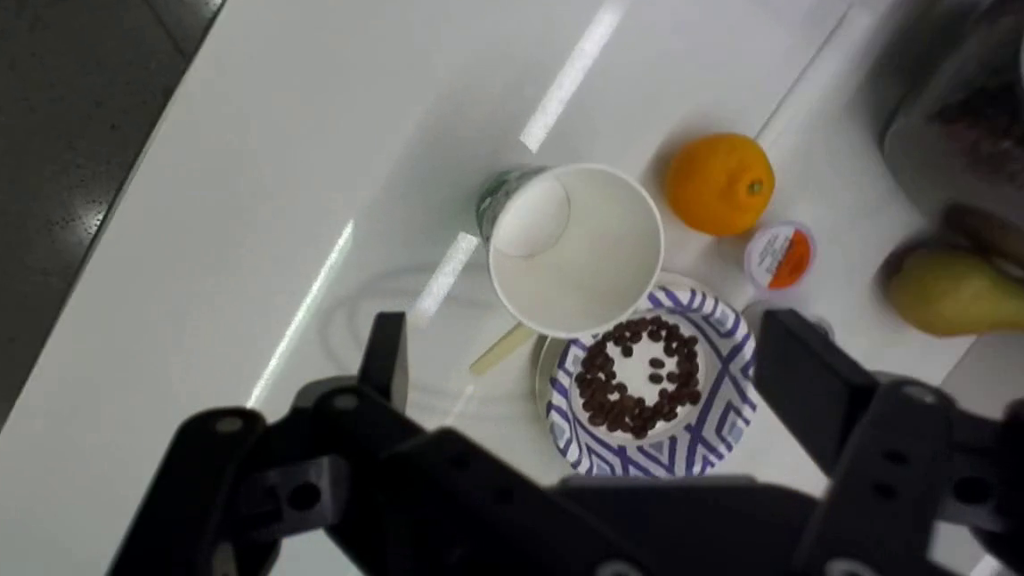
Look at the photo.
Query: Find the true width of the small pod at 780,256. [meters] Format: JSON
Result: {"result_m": 0.047}
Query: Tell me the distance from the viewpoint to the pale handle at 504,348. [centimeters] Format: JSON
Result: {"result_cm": 44.7}
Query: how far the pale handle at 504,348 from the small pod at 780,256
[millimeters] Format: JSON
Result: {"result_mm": 185}
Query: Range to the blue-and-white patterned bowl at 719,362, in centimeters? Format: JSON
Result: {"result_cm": 46.1}
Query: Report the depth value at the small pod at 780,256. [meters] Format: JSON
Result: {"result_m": 0.407}
